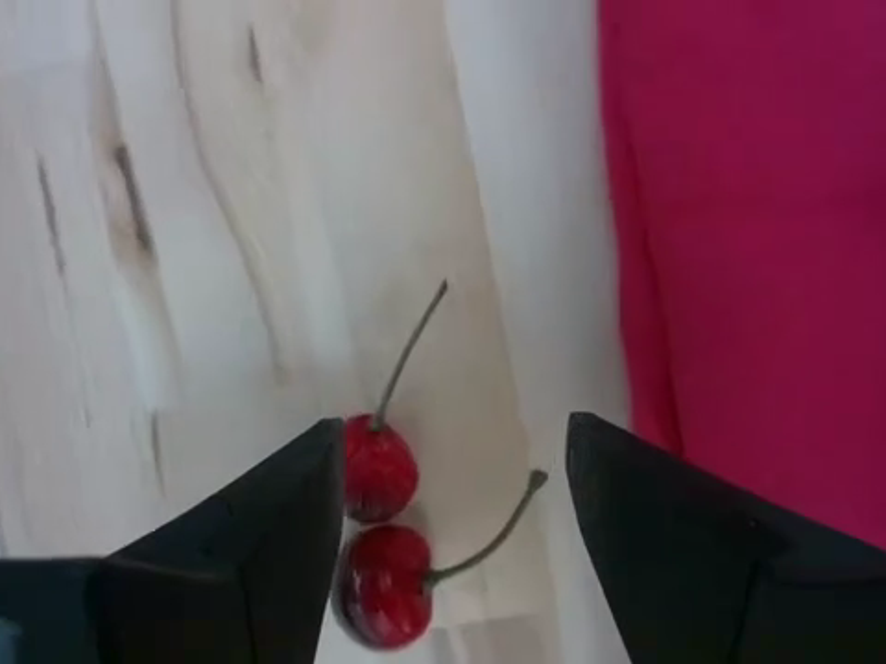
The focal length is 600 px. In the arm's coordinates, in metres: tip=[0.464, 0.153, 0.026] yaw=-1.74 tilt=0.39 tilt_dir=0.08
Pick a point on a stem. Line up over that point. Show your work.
Stem: pixel (384, 399)
Where the gripper would land: (454, 425)
Error right in the picture ≈ -0.015 m
Error up in the picture ≈ 0.007 m
Picture right, in the arm's axes = (cos(yaw), sin(yaw)) = (cos(-1.74), sin(-1.74)) = (-0.168, -0.986)
Picture up, in the arm's axes = (-sin(yaw), cos(yaw)) = (0.986, -0.168)
Move = error right × picture right + error up × picture up = -0.015 × (-0.168, -0.986) + 0.007 × (0.986, -0.168) = (0.009, 0.014) m
Target = tip + move = (0.464, 0.153) + (0.009, 0.014) = (0.473, 0.167) m
Distance to move = √(0.009² + 0.014²) = 0.017 m
Lined up before moving (within 0.02 m)? 0.017 < 0.02, so yes
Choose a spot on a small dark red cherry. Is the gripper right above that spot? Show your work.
Small dark red cherry: pixel (381, 462)
Where the gripper would land: (454, 425)
Error right in the picture ≈ -0.014 m
Error up in the picture ≈ -0.005 m
Picture right, in the arm's axes = (cos(yaw), sin(yaw)) = (cos(-1.74), sin(-1.74)) = (-0.168, -0.986)
Picture up, in the arm's axes = (-sin(yaw), cos(yaw)) = (0.986, -0.168)
Move = error right × picture right + error up × picture up = -0.014 × (-0.168, -0.986) + (-0.005) × (0.986, -0.168) = (-0.003, 0.015) m
Target = tip + move = (0.464, 0.153) + (-0.003, 0.015) = (0.461, 0.168) m
Distance to move = √((-0.003)² + 0.015²) = 0.015 m
Lined up (within 0.02 m)? 0.015 < 0.02, so yes
